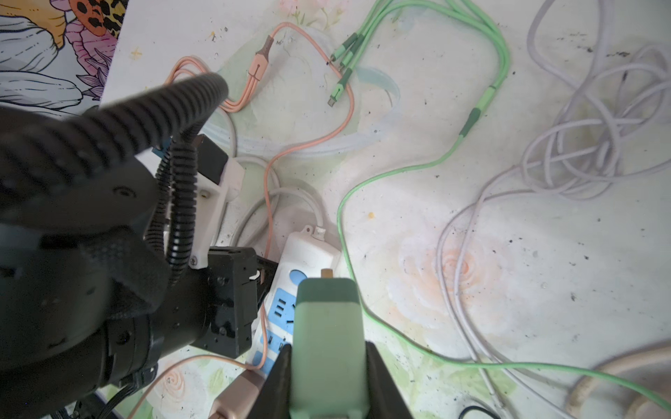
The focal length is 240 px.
distance camera the spot at pixel (315, 397)
A: 13 centimeters
B: 7 centimeters
C: 25 centimeters
Answer: B
distance camera the spot at pixel (294, 211)
A: 16 centimeters
B: 43 centimeters
C: 26 centimeters
D: 72 centimeters
Answer: C
distance camera the spot at pixel (204, 94)
A: 7 centimeters
B: 5 centimeters
C: 15 centimeters
D: 10 centimeters
Answer: A
distance camera the spot at pixel (422, 67)
A: 41 centimeters
B: 22 centimeters
Answer: B
distance camera the spot at pixel (170, 370)
A: 31 centimeters
B: 55 centimeters
Answer: A
distance camera the spot at pixel (404, 266)
A: 8 centimeters
B: 14 centimeters
C: 23 centimeters
Answer: C
Say the depth of the spot at pixel (500, 404).
A: 38 centimeters
B: 5 centimeters
C: 10 centimeters
D: 19 centimeters
Answer: D
How far is the spot at pixel (422, 67) away from the spot at pixel (204, 94)?
A: 22 centimeters
B: 15 centimeters
C: 33 centimeters
D: 10 centimeters
Answer: A
